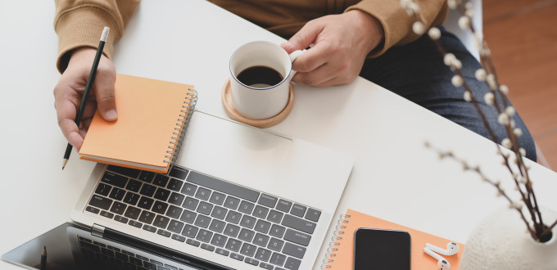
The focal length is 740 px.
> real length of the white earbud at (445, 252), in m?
0.040 metres
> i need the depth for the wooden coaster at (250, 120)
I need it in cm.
94.6 centimetres
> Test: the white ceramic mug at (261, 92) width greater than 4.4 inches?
No
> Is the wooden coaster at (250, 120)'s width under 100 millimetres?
Yes
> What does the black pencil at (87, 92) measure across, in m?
0.006 metres
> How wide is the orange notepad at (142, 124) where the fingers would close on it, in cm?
11.9 centimetres
